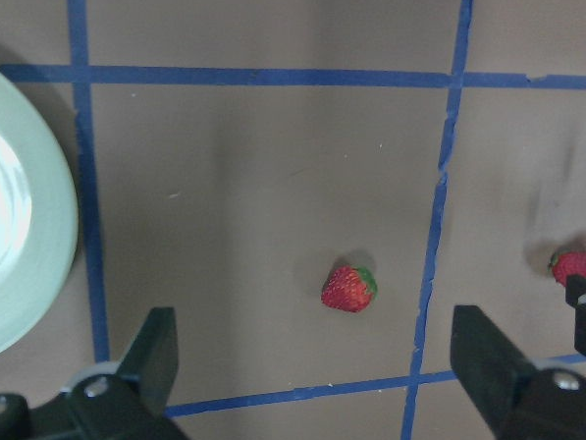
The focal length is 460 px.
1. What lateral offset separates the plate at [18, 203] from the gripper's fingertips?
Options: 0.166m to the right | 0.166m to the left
0.166m to the left
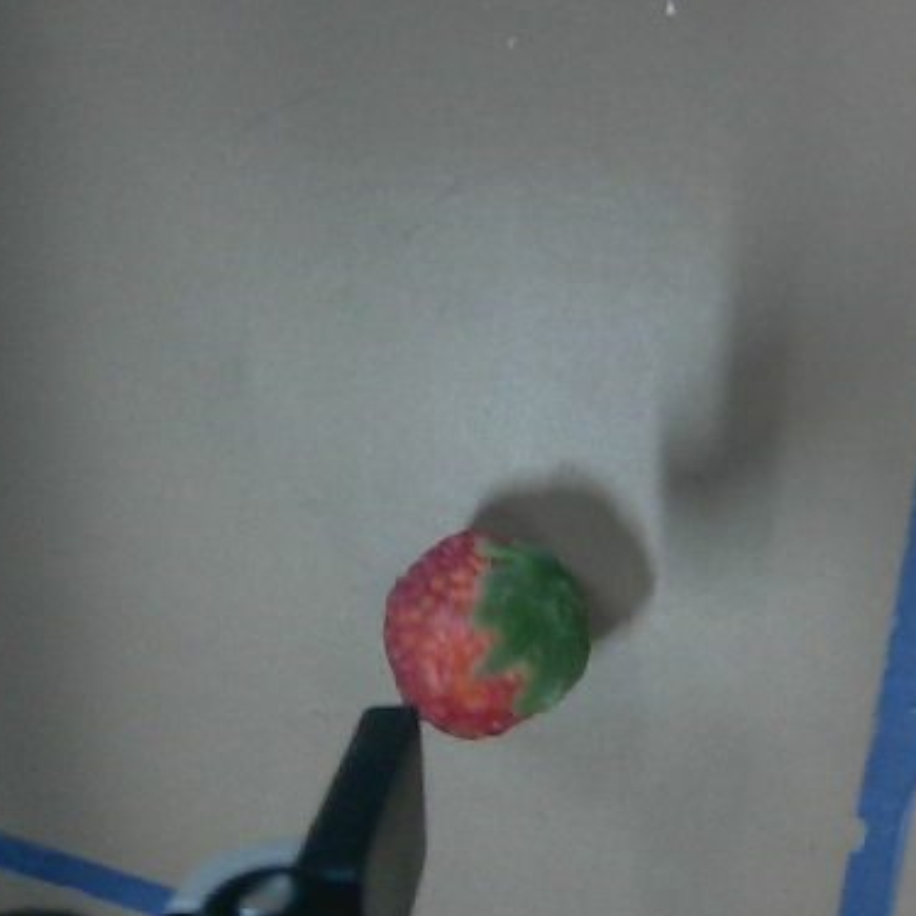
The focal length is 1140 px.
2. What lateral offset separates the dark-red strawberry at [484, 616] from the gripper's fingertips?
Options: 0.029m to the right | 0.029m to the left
0.029m to the left
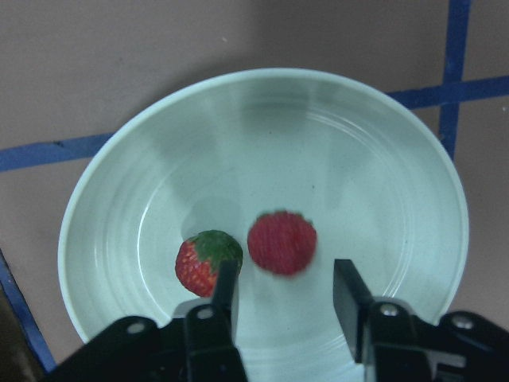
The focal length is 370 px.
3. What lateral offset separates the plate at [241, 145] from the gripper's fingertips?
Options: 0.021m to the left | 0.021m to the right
0.021m to the left
